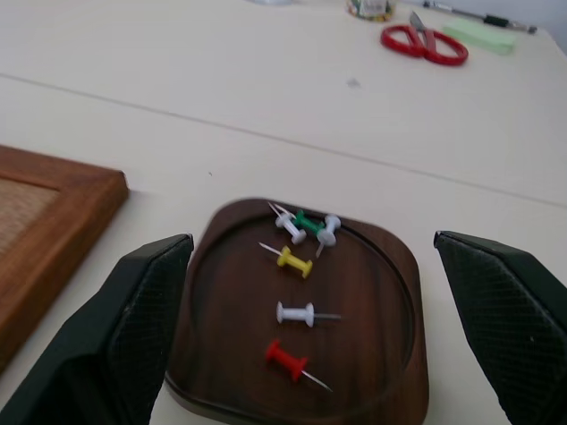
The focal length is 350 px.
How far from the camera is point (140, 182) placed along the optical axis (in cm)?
18.4

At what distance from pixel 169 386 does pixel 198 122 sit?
16.5cm

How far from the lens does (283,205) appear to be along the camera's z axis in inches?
7.04

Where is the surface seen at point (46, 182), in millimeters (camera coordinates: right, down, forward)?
(-107, -13, 157)

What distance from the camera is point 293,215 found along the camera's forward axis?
0.17m

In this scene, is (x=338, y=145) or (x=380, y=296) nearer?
(x=380, y=296)

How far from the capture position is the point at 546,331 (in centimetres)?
6.1

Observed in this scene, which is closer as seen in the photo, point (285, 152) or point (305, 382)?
point (305, 382)

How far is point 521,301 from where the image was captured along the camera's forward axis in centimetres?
6.7

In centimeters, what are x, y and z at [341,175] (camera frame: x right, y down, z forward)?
(3.4, -2.2, 21.1)

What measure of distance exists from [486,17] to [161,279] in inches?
22.50

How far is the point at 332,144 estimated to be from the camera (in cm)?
23.2

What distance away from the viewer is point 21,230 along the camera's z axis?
13.9 centimetres

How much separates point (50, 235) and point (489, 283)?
5.95 inches

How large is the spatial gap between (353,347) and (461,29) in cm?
43.0

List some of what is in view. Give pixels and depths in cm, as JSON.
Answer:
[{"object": "glossy brown tray", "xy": [373, 293], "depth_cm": 15.4}]

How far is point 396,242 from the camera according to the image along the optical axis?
171 mm

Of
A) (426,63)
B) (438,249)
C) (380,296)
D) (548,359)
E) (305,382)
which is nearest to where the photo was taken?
(548,359)
